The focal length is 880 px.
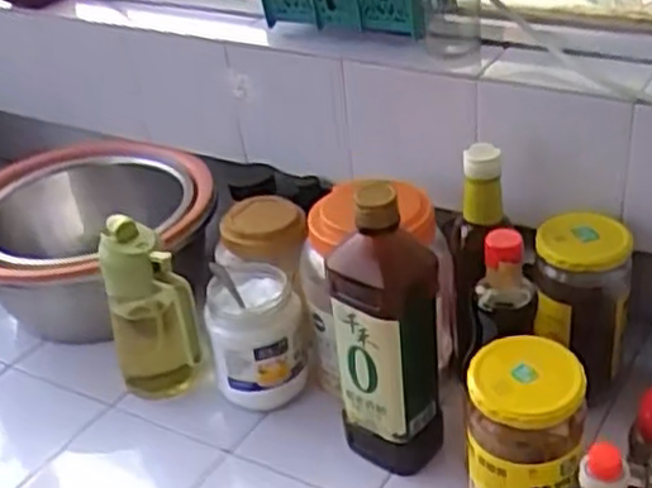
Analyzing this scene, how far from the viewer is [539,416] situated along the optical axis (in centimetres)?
58.8

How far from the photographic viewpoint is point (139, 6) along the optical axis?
112.8cm

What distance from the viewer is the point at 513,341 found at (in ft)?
2.102

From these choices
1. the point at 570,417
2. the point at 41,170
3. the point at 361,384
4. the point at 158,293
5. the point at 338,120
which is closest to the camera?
the point at 570,417

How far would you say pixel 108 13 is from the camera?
115.3 cm

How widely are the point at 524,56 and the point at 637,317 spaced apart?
290mm

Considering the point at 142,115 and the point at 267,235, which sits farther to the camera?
the point at 142,115

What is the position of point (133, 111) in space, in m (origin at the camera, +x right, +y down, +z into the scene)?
(-0.244, -0.168, 1.143)

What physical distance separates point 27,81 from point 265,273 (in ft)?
1.898

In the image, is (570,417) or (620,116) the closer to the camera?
(570,417)

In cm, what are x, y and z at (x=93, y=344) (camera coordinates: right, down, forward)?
(-24.9, 10.8, 94.8)

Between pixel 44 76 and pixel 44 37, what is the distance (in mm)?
51

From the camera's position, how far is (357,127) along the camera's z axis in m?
0.947

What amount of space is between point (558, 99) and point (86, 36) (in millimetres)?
638

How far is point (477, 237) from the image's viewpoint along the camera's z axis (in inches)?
30.61

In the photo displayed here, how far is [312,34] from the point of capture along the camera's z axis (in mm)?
925

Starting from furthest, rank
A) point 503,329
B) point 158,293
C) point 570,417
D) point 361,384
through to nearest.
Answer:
point 158,293, point 361,384, point 503,329, point 570,417

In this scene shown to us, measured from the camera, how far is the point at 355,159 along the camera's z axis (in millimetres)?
991

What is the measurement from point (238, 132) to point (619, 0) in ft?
1.548

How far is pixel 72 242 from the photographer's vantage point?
103.9 cm

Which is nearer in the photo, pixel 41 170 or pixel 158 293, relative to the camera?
pixel 158 293

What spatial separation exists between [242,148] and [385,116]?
23.5 centimetres

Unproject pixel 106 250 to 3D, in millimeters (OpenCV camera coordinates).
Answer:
(-204, 7, 831)
